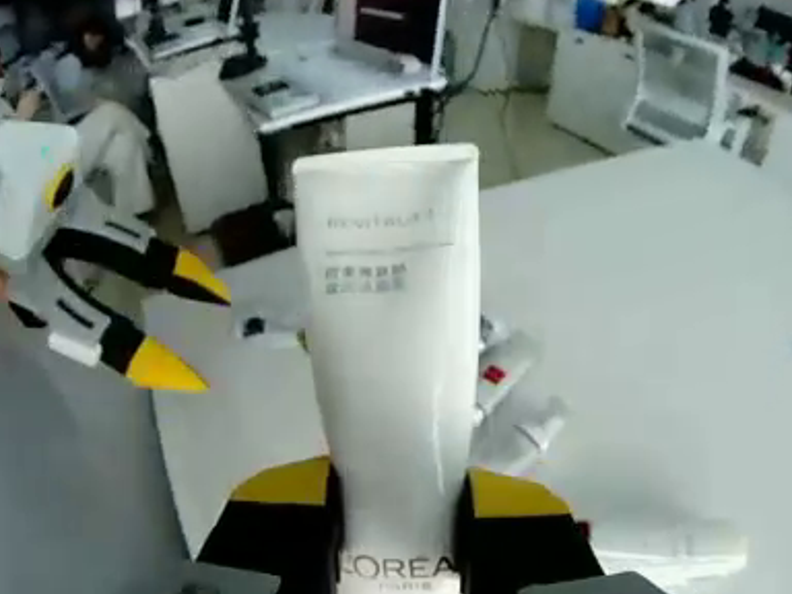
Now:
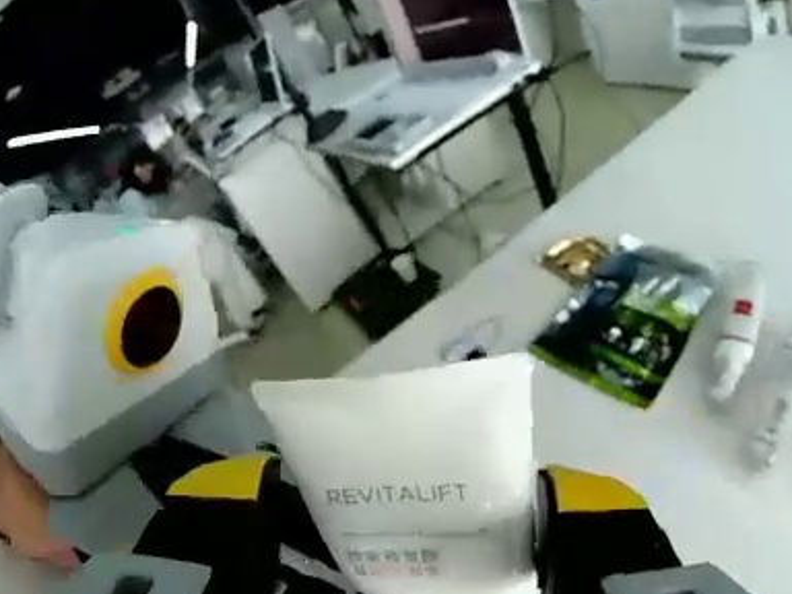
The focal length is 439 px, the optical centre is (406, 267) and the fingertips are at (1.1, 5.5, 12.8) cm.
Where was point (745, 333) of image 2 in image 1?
[482, 398]
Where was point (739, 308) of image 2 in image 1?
[489, 373]
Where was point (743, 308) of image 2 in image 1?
[493, 375]
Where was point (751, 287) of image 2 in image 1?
[513, 359]
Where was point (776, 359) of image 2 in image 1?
[496, 434]
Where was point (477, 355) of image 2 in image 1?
[257, 327]
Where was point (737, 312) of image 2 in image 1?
[485, 376]
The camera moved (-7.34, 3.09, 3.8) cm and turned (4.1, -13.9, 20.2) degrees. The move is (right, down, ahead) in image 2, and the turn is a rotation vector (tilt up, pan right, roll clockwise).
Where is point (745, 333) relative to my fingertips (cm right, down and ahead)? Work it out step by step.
In image 1: (482, 398)
Lens distortion: too large to triangulate
Estimated depth ≈ 22.1 cm
Right of the camera ≈ 22.2 cm
Down from the camera ≈ 4.3 cm
From the fingertips = (right, down, depth) − fingertips = (22.2, 4.3, 22.1) − (1.1, 5.5, 12.8) = (21.1, -1.2, 9.3) cm
Between the fingers? no
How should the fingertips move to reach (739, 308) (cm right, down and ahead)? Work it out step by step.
In image 1: (489, 373)
Lens distortion: too large to triangulate
Estimated depth ≈ 23.6 cm
Right of the camera ≈ 22.8 cm
Down from the camera ≈ 2.8 cm
From the fingertips = (right, down, depth) − fingertips = (22.8, 2.8, 23.6) − (1.1, 5.5, 12.8) = (21.7, -2.7, 10.8) cm
Between the fingers? no
